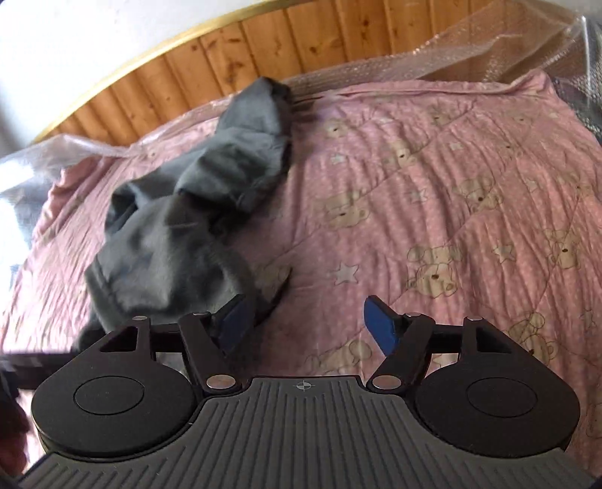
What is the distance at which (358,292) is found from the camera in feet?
0.833

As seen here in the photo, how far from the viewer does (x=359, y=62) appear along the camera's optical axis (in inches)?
18.11

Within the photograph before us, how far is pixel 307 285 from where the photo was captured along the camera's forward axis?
0.273m

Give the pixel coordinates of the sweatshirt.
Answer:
(187,225)

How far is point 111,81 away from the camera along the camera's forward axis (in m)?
0.487

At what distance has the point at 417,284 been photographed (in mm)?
242

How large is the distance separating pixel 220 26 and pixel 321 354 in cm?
57.4

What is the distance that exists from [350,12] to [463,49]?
225 millimetres

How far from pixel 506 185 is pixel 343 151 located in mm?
234

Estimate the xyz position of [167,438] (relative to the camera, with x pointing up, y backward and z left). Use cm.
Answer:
(-3.8, -3.7, 2.6)

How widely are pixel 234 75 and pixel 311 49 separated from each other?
0.168 metres

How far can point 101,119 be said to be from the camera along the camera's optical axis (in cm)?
56.9

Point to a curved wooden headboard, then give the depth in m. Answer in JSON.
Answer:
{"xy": [263, 49], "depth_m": 0.459}

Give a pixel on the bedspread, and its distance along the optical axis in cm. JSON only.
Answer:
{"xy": [451, 187], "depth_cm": 29.9}

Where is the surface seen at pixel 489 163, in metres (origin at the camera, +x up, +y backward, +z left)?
(0.094, -0.307, -0.244)

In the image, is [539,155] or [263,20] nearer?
[539,155]

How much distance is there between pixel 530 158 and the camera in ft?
0.957

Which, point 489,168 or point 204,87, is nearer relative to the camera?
point 489,168

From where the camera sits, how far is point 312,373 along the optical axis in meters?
0.219

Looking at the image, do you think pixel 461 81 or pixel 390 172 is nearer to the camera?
pixel 390 172
